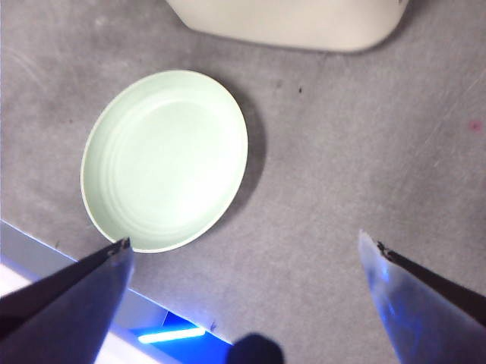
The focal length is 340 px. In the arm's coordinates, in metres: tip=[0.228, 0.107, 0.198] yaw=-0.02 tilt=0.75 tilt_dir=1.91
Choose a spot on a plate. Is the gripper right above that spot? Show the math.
Plate: pixel (163, 160)
Where the gripper would land: (312, 273)
Error right in the image ≈ -0.154 m
Error up in the image ≈ 0.120 m
Image right, in the arm's axes = (cos(yaw), sin(yaw)) = (cos(-0.02), sin(-0.02)) = (1.000, -0.020)
Image up, in the arm's axes = (-sin(yaw), cos(yaw)) = (0.020, 1.000)
Move = error right × image right + error up × image up = -0.154 × (1.000, -0.020) + 0.120 × (0.020, 1.000) = (-0.152, 0.123) m
New position = tip + move = (0.228, 0.107) + (-0.152, 0.123) = (0.076, 0.230) m
Length of the move = √((-0.152)² + 0.123²) = 0.196 m
Lined up (within 0.02 m)? 0.196 ≥ 0.02, so no
